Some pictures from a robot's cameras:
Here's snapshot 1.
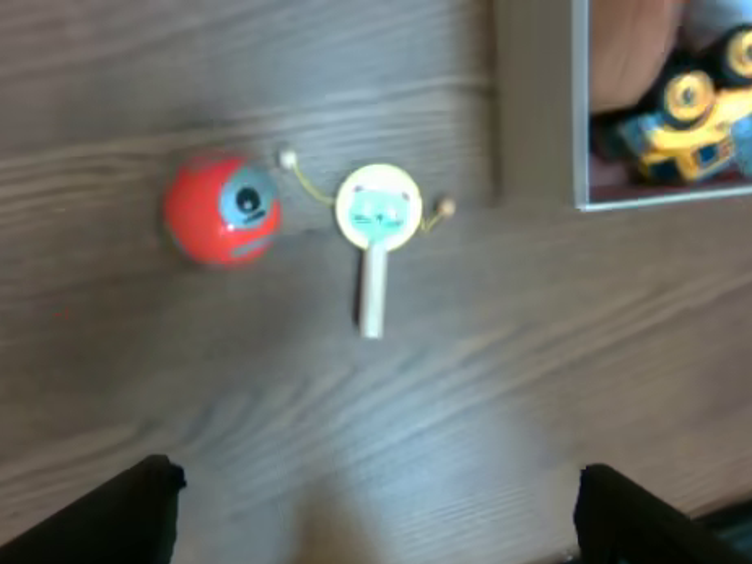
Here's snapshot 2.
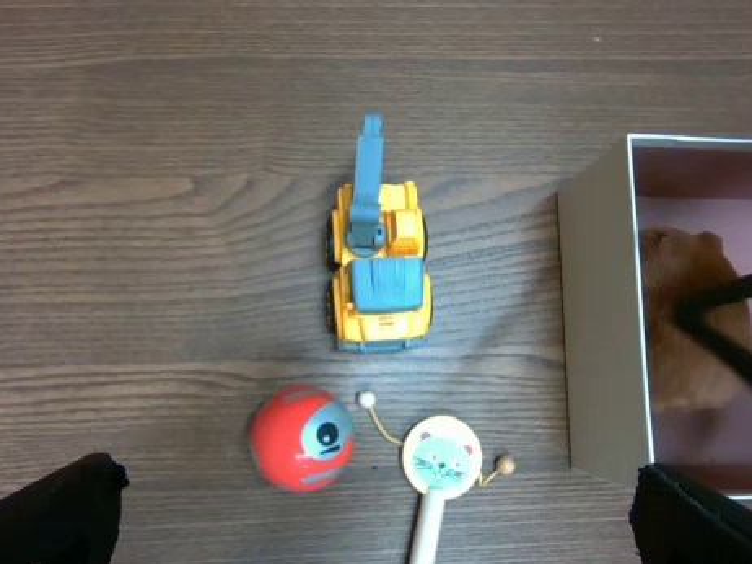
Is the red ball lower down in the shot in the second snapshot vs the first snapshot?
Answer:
Yes
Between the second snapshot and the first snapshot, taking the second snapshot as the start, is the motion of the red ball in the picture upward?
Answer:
Yes
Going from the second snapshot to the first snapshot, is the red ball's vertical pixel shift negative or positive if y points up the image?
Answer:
Positive
